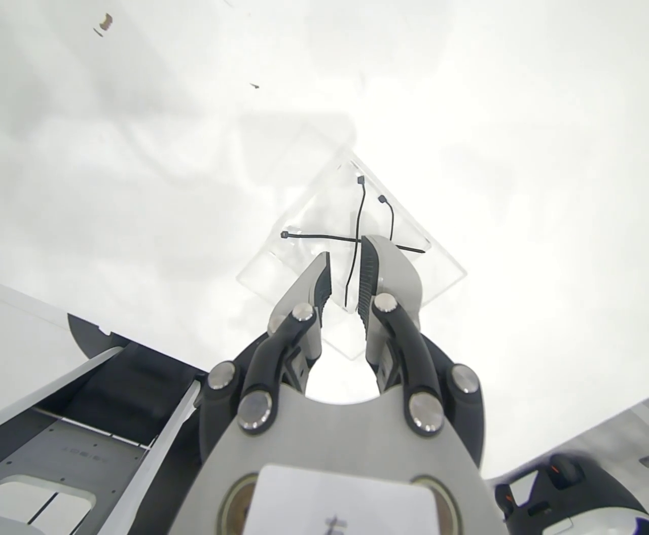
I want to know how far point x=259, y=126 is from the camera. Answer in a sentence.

Its depth is about 5.3in.

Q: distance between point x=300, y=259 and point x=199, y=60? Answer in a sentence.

The distance is about 5.0in.

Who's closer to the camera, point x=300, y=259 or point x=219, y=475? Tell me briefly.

Point x=219, y=475.

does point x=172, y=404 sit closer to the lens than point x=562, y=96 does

no

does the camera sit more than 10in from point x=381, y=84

no

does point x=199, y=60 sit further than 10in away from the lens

no

